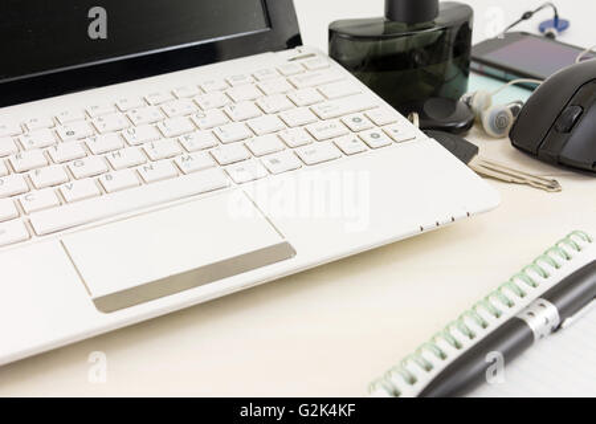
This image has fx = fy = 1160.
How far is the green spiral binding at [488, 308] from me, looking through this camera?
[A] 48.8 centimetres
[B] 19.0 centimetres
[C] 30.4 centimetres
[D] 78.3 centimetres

A

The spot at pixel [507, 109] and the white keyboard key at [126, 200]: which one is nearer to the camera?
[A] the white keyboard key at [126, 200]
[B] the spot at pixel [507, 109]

A

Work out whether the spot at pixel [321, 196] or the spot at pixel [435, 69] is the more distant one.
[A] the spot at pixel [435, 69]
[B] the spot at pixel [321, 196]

A

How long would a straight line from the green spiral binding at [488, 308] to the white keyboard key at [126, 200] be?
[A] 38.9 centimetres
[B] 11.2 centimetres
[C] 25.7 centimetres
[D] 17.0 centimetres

D

